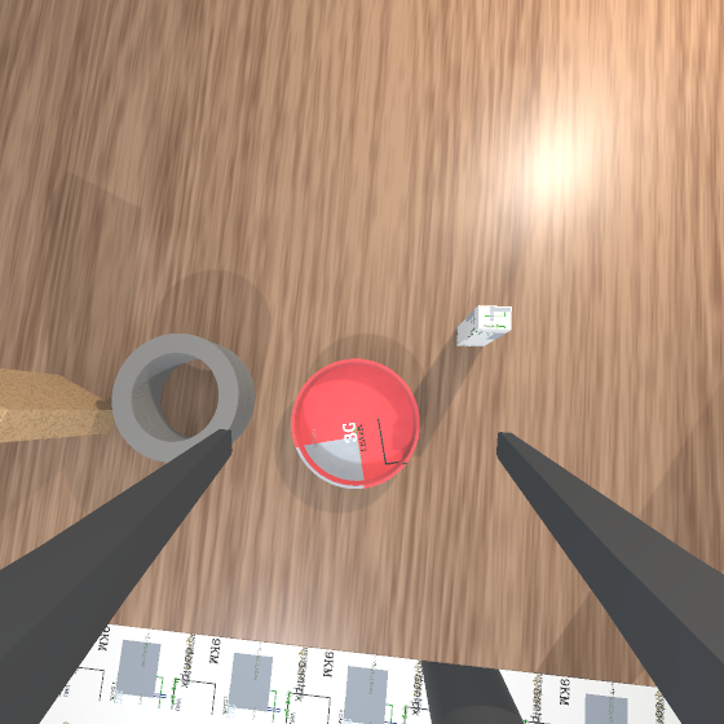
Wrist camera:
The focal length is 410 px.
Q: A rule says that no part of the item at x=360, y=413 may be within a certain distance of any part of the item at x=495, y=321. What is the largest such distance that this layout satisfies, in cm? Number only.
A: 6
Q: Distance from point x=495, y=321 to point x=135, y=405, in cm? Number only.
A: 31
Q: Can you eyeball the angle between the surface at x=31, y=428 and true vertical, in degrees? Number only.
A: 0
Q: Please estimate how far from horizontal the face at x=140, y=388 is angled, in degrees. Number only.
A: 89
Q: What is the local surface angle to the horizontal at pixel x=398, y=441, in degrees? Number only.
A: 0
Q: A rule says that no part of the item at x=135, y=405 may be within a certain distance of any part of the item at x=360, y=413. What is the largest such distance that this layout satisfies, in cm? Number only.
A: 4
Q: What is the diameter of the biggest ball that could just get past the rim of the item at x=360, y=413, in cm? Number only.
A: 11
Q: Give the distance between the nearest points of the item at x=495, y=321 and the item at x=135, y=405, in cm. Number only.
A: 20
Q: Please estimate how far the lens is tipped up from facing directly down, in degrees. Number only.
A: 7
